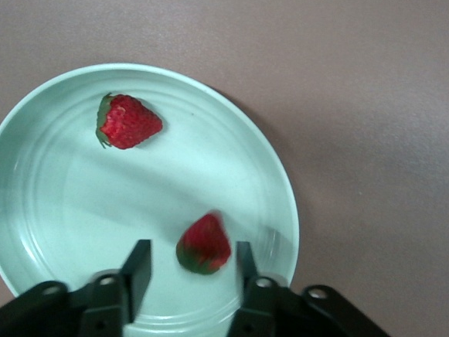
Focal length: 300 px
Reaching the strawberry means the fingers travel 0.6 centimeters right, 0.7 centimeters up and 1.5 centimeters forward.
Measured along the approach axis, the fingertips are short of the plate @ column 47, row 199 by 4.1 centimeters.
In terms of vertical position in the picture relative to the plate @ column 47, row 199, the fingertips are further down.
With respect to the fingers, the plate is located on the left.
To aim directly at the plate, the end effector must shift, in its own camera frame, up.
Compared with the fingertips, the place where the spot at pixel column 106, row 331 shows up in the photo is lower.
